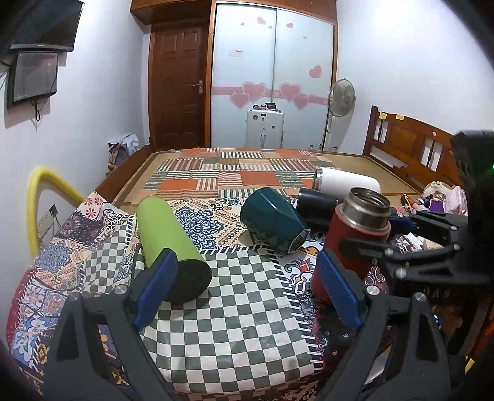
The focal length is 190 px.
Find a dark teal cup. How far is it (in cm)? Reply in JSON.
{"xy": [273, 219], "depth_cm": 24.8}
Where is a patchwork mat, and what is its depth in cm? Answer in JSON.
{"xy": [247, 175], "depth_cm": 96.3}
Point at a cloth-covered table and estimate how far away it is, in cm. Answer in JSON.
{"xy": [234, 323], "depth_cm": 16.7}
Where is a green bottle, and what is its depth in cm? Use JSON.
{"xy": [169, 243], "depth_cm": 18.6}
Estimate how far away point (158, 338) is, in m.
0.137
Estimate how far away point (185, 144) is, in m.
2.675
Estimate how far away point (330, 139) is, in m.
2.213
